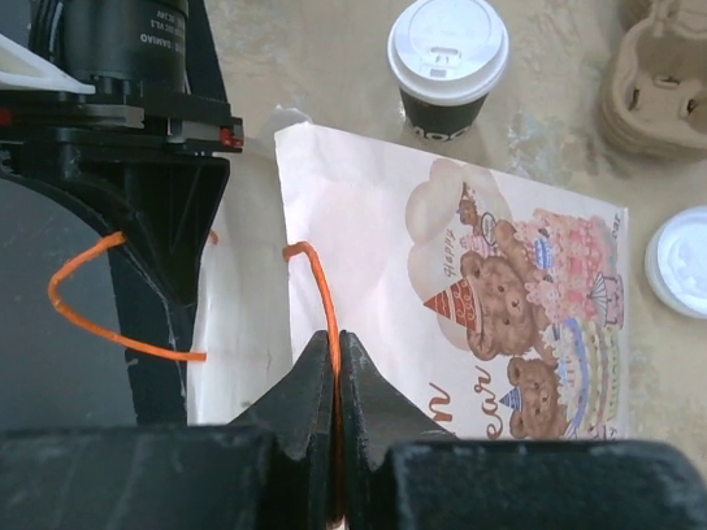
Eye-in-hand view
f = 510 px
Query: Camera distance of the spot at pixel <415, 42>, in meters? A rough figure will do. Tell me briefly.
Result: From the viewpoint of this photo, the spot at pixel <415, 42> is 0.38 m away.
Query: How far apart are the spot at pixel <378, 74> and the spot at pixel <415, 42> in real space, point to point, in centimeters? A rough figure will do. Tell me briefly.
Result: The distance from the spot at pixel <378, 74> to the spot at pixel <415, 42> is 14 cm.
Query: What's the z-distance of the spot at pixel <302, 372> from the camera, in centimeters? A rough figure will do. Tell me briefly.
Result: The z-distance from the camera to the spot at pixel <302, 372> is 11 cm.
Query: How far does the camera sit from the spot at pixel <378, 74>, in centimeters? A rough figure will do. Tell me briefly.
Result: The camera sees the spot at pixel <378, 74> at a depth of 51 cm.
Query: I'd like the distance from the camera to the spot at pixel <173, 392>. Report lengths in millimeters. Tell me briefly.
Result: Measured from the camera, the spot at pixel <173, 392> is 459 mm away.
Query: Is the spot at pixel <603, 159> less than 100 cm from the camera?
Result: yes
